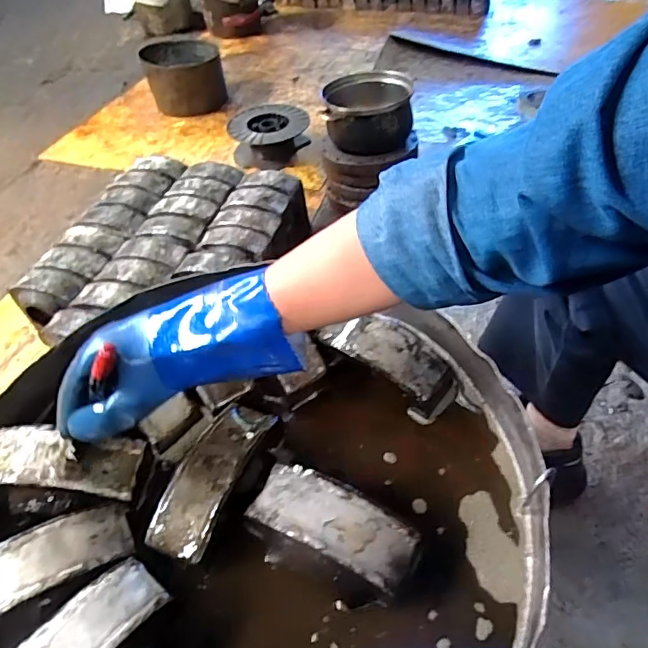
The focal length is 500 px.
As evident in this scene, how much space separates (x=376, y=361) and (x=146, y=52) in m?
1.594

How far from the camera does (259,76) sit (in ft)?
6.025

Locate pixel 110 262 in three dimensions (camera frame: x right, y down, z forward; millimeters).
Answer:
(-432, -130, 1061)

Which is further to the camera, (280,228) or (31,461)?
(280,228)

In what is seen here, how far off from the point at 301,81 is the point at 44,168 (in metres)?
0.917

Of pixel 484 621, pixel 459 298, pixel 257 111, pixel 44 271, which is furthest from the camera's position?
pixel 257 111

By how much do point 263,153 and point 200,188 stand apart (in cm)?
35.2

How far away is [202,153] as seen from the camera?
1.563 metres

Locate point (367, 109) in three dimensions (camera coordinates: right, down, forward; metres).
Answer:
(0.105, -0.492, 1.118)

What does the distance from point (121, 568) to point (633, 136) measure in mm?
500

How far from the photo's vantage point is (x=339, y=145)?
119.5 centimetres

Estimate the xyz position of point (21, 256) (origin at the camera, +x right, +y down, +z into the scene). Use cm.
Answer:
(-80.2, -18.6, 140.5)

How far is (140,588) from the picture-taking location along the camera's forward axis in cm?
44.9

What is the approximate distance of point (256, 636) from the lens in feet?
1.537

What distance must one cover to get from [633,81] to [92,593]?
527 millimetres

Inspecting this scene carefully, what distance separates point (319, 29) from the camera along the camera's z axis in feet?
7.011

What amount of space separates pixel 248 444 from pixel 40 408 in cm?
26.5

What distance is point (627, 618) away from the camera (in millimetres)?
701

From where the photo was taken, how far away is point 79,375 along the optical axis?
443 millimetres

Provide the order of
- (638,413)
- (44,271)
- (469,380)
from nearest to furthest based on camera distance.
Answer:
(469,380), (638,413), (44,271)

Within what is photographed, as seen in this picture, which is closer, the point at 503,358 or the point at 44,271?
the point at 503,358

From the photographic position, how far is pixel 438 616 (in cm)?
45.0

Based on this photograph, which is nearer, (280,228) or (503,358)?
(503,358)
